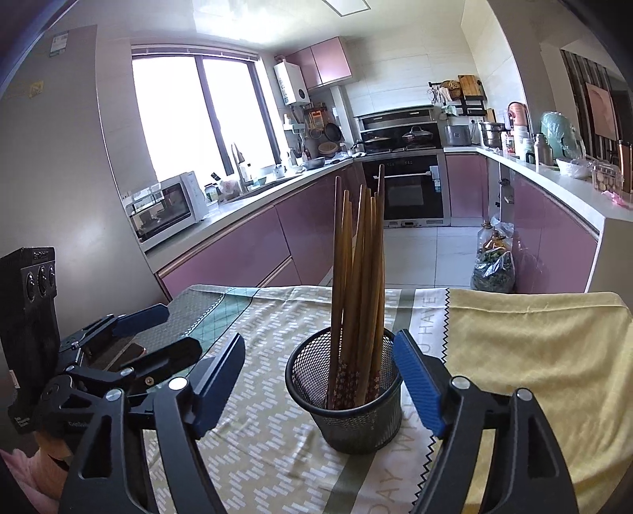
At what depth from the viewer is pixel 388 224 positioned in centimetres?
246.3

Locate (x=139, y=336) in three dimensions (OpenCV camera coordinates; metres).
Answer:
(-0.419, 0.146, 0.442)

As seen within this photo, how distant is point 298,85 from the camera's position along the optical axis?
2071mm

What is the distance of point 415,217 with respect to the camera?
2.292 meters

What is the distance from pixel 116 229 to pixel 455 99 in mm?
2963

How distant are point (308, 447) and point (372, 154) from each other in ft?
8.080

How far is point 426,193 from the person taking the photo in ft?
6.913

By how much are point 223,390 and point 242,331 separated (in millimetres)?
319

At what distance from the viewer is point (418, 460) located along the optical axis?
0.154 m

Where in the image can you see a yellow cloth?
(534, 347)

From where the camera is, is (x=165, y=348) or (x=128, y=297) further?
(x=128, y=297)

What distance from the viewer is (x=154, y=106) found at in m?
1.081

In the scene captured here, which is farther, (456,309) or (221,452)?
(456,309)

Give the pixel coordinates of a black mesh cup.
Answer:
(348, 414)

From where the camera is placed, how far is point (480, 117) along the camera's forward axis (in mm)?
1757

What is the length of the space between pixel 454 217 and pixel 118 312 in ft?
8.424

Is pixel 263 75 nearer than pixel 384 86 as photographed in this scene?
Yes

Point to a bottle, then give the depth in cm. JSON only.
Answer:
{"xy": [485, 235], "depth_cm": 137.2}

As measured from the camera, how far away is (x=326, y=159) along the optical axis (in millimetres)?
2282

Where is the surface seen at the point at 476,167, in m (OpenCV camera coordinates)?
(1.447, -0.974, 1.722)
